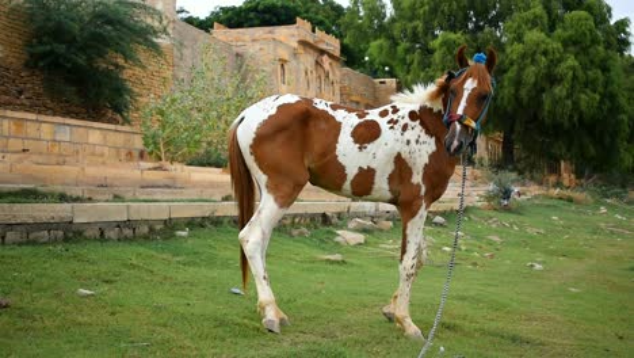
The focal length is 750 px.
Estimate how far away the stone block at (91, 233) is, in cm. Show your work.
Opposite edges: (82, 233), (101, 233)
Physical size ≈ 18.9 cm
Size in the image = 101 - 82 = 19 px
Distance = focal length × physical size / size in the image = 750 × 18.9 / 19 = 746.1 cm
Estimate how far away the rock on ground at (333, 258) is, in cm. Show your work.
Opposite edges: (318, 257), (343, 257)
Physical size ≈ 30.1 cm
Size in the image = 343 - 318 = 25 px
Distance = focal length × physical size / size in the image = 750 × 30.1 / 25 = 903.0 cm
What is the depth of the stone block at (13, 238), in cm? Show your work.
Opposite edges: (3, 238), (27, 237)
Physical size ≈ 21.8 cm
Size in the image = √((27 - 3)² + (238 - 237)²) = 24 px
Distance = focal length × physical size / size in the image = 750 × 21.8 / 24 = 681.2 cm
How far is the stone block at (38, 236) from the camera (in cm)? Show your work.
Opposite edges: (28, 237), (49, 235)
Physical size ≈ 19.8 cm
Size in the image = √((49 - 28)² + (237 - 235)²) = 21 px
Distance = focal length × physical size / size in the image = 750 × 19.8 / 21 = 707.1 cm
